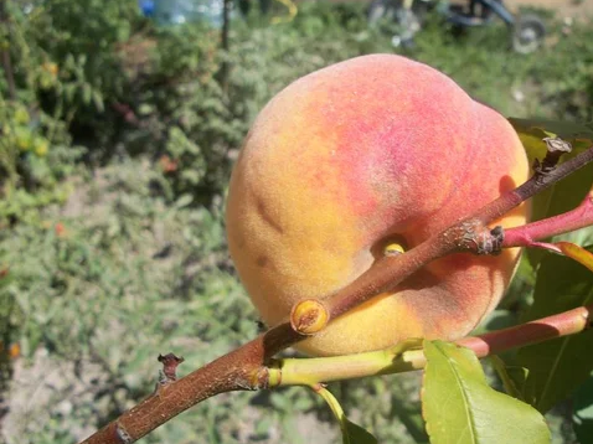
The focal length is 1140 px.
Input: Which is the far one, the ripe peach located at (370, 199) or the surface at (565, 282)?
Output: surface at (565, 282)
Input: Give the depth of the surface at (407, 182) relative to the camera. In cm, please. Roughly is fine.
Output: 27
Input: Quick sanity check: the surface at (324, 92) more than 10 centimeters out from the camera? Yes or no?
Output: Yes.
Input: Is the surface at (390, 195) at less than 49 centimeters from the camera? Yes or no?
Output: Yes.
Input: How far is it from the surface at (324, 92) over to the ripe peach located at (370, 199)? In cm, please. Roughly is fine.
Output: 3
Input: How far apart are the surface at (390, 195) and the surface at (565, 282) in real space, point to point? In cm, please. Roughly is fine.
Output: 7
